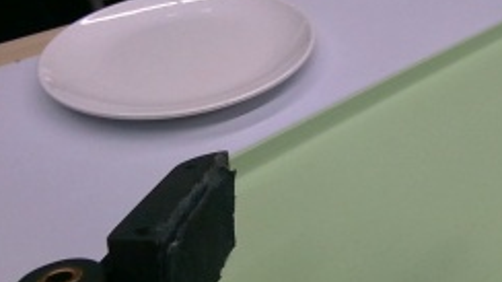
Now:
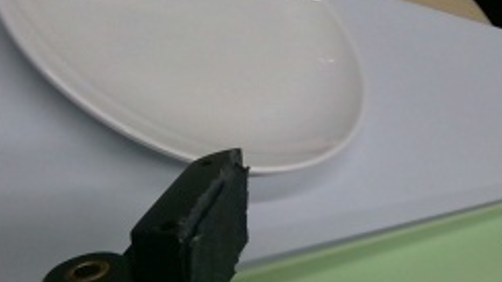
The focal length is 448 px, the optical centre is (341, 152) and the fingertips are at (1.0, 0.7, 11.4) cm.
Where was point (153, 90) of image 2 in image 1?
[165, 97]
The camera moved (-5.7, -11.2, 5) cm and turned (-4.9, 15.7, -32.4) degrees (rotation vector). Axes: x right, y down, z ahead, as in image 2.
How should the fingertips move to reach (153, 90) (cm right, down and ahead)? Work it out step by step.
Match in image 1: (165, 97)
Lens distortion: small
Without the rotation = (165, 97) rotated by (4.9, -15.7, 32.4) degrees = (86, -91)
Disparity in y = -91 - 90 = -181 px
Pixels from centre = -91 - 152 = -243 px
Depth = (focal length * move down - pixels from centre * move ahead) / disparity = (448 * (-11.2) - (-243) * 5) / (-181) = (-5017.6 - (-1215)) / (-181) = -3802.6 / (-181) = 21.0 cm
Right of the camera = (x - centre x) * depth / focal length = (153 - 341) * 21.0 / 448 = -8.8 cm
Down from the camera = (y - centre y) * depth / focal length = (90 - 152) * 21.0 / 448 = -2.9 cm
From the fingertips = (right, down, depth) - fingertips = (-8.8, -2.9, 21.0) - (1.0, 0.7, 11.4) = (-9.8, -3.6, 9.6) cm
Would the fingertips close on that exact spot? no
